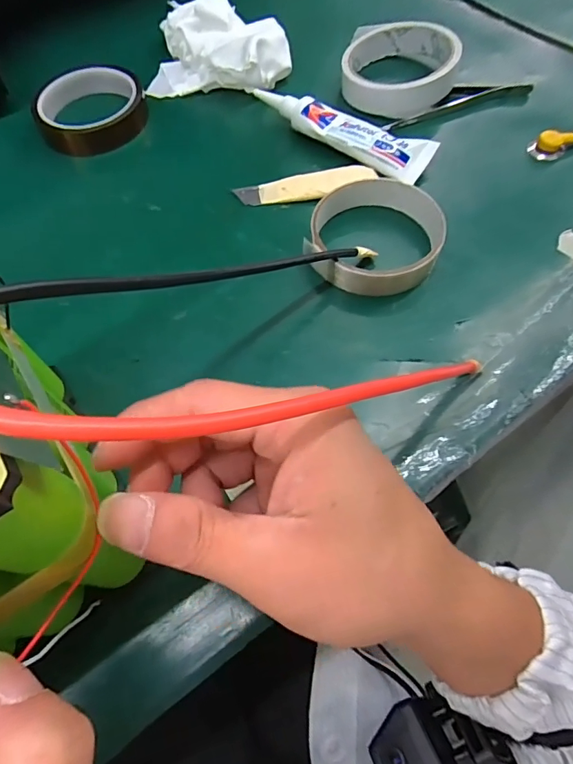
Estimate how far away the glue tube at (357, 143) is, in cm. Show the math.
Endpoints: (252, 92), (433, 157)
Physical size ≈ 14.6 cm
Size in the image = √((433 − 252)² + (157 − 92)²) = 192 px
Focal length ≈ 450 px
Depth = focal length × physical size ÷ size in the image = 450 × 14.6 ÷ 192 = 34.2 cm
